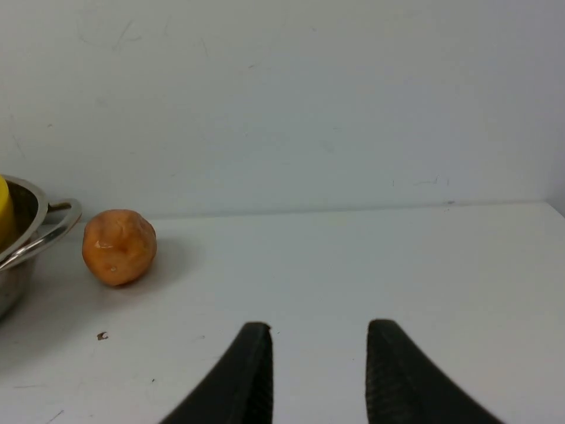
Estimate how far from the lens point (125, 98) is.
The distance between the lens and point (125, 98) is 54.4 centimeters.

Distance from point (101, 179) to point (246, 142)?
The distance separating point (246, 142) and point (101, 179) is roughly 16.4 centimeters.

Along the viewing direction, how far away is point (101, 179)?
The range from the camera to point (101, 179) is 58.6 centimeters.

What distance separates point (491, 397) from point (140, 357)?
The distance separating point (491, 397) and point (140, 357) is roughly 24.9 centimeters.

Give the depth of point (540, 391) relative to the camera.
The depth of point (540, 391) is 34.8 centimeters.

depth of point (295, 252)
In camera coordinates, point (295, 252) has a depth of 52.1 centimeters.

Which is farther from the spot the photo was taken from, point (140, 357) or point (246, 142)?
For point (140, 357) versus point (246, 142), the deeper object is point (246, 142).

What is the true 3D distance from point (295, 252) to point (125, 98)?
Between point (295, 252) and point (125, 98), the distance is 23.0 centimeters.

